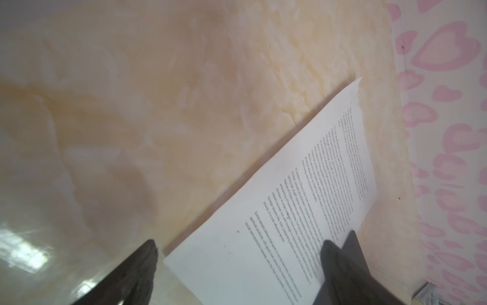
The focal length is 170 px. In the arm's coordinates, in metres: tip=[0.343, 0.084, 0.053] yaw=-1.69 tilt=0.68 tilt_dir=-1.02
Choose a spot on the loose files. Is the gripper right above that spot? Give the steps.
Loose files: pixel (290, 197)
Spot straight below the gripper: (204, 219)
Error right in the image ≈ 0.097 m
Error up in the image ≈ -0.001 m
Image right, in the arm's axes = (cos(yaw), sin(yaw)) = (cos(-1.69), sin(-1.69)) = (-0.119, -0.993)
Image up, in the arm's axes = (-sin(yaw), cos(yaw)) = (0.993, -0.119)
Move = error right · image right + error up · image up = 0.097 · (-0.119, -0.993) + (-0.001) · (0.993, -0.119) = (-0.013, -0.096) m
New position = tip + move = (0.343, 0.084) + (-0.013, -0.096) = (0.330, -0.012) m
Length of the move = √((-0.013)² + (-0.096)²) = 0.097 m
Lined up (within 0.02 m)? 0.097 ≥ 0.02, so no
